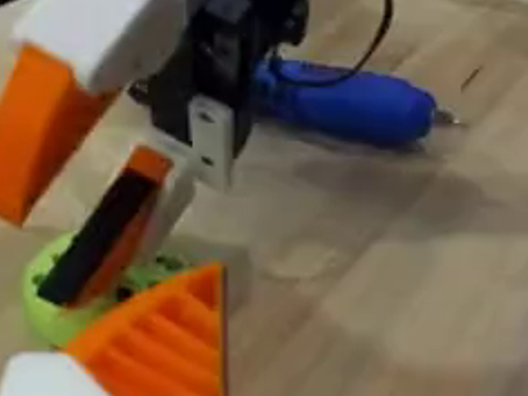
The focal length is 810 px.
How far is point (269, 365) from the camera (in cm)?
40.2
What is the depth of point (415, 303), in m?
0.44
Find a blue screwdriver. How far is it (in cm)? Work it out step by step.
Position in the image: (365, 108)
Opposite edges: (346, 139), (359, 71)
Span in pixels = sqrt((359 - 346)^2 + (139 - 71)^2) = 69 px
Physical span: about 4.7 cm
Distance = focal length * physical span / span in pixels = 810 * 4.7 / 69 = 55.2 cm
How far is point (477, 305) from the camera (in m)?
0.44
